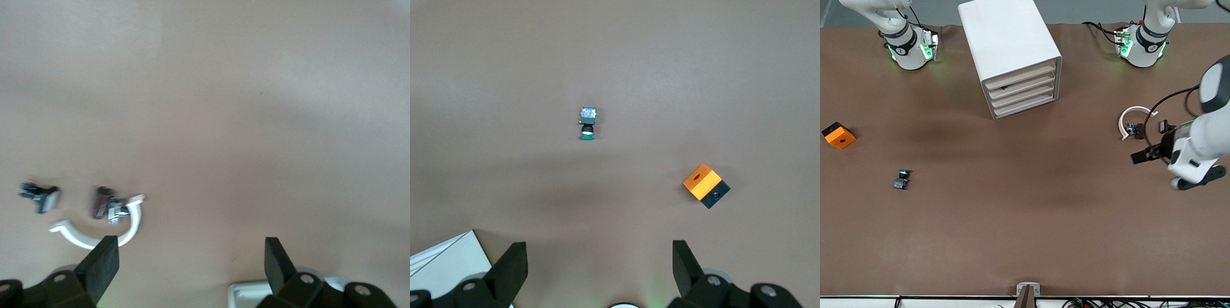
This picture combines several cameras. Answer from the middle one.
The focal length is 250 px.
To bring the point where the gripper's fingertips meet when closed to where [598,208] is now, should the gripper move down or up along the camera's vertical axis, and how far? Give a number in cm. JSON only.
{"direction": "down", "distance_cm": 8.3}

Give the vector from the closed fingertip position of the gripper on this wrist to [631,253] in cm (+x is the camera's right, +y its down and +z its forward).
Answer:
(5.2, 21.4, 52.7)

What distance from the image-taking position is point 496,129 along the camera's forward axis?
2.093ft

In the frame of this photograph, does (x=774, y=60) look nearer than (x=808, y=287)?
Yes

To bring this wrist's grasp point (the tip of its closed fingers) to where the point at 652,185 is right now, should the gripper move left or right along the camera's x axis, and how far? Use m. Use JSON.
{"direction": "right", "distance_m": 0.105}

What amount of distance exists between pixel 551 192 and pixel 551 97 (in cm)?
24.8

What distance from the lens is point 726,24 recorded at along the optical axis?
58.2cm

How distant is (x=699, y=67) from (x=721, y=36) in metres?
0.086

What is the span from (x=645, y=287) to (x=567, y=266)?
23.1 cm

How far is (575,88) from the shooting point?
2.023ft

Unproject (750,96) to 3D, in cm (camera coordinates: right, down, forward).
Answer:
(33.0, -14.4, 60.9)

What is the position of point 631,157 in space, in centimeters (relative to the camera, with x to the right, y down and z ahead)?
(3.8, 0.6, 64.3)

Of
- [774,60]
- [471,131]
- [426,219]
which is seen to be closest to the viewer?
[774,60]

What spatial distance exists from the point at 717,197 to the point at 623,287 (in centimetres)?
37.8

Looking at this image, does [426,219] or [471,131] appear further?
[426,219]

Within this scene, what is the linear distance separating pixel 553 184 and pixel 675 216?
1.113 feet

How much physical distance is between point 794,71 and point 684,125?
0.959 ft

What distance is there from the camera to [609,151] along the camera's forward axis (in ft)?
2.106

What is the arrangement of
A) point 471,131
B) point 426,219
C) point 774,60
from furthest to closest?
point 426,219
point 471,131
point 774,60

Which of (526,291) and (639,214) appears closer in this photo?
(639,214)

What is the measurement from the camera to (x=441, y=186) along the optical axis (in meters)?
0.666

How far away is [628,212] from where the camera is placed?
26.37 inches

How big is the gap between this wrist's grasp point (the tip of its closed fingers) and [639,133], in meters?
0.487

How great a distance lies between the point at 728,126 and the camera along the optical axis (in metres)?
0.623

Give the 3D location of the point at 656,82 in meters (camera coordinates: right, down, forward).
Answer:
(0.099, -0.178, 0.609)

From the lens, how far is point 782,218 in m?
0.662

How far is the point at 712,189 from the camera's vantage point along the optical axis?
57.4 centimetres
